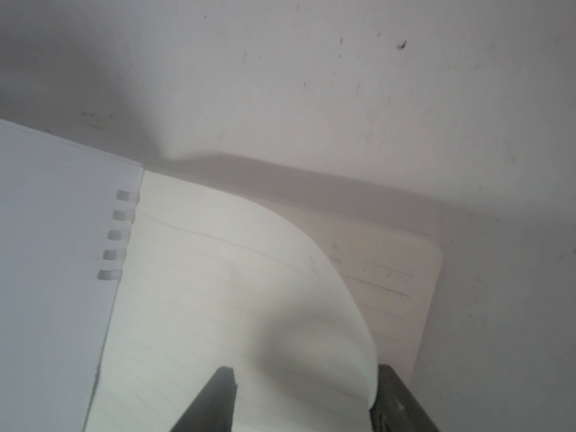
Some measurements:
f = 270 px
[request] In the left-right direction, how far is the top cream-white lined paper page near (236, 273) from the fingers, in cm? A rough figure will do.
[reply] 2 cm left, more or less.
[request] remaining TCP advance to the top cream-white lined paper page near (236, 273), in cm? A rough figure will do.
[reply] The top cream-white lined paper page near (236, 273) is 3 cm ahead.
